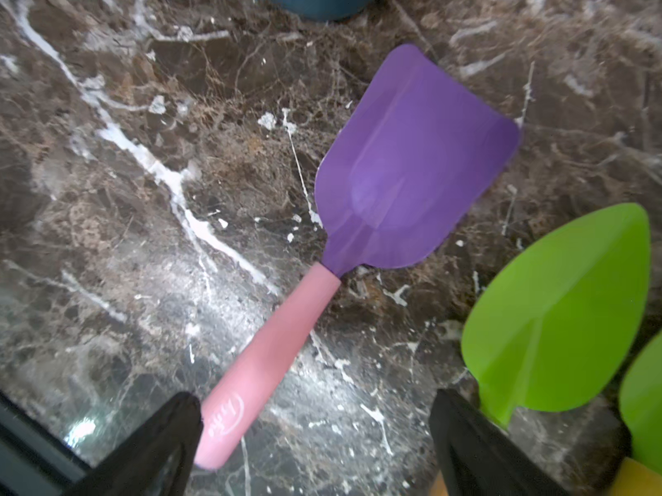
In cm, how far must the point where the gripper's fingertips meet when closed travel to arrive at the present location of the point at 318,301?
5.2

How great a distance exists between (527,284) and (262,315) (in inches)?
5.40

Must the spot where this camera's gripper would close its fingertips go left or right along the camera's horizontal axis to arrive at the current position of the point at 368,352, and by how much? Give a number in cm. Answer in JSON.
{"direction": "right", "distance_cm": 2.5}

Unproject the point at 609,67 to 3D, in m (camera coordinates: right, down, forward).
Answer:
(0.139, -0.084, 0.146)

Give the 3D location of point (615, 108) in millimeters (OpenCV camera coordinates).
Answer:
(142, -65, 147)

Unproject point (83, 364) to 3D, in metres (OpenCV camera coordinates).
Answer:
(-0.149, 0.065, 0.159)

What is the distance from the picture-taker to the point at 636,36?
5.71 inches

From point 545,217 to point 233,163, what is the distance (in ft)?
0.549

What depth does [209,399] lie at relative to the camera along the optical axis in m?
0.129

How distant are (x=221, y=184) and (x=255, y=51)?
0.229 ft

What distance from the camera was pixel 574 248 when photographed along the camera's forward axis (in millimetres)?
138

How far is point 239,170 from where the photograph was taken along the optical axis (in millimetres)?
151

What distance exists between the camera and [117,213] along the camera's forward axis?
15.4cm

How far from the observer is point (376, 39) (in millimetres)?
147

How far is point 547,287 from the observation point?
14.3cm

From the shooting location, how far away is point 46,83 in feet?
0.496

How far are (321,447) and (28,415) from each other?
0.181 m

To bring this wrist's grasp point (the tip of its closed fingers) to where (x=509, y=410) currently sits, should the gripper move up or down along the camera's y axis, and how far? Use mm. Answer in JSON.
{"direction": "down", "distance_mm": 25}

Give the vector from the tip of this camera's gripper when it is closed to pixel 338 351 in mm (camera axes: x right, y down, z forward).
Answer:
(8, 3, 59)

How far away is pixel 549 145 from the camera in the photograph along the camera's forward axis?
14.8cm

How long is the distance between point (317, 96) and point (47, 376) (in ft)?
0.732

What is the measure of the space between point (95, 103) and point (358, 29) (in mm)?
153
